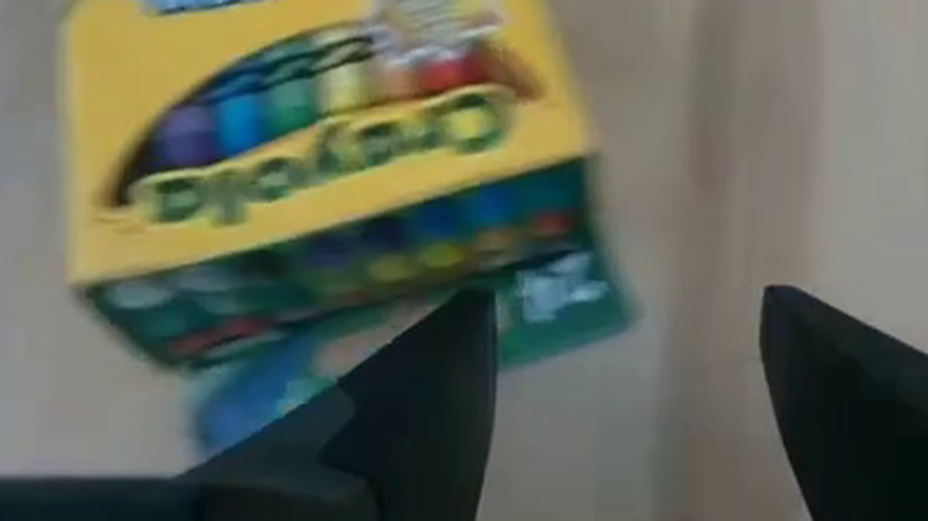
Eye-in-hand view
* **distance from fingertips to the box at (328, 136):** 2.0 in
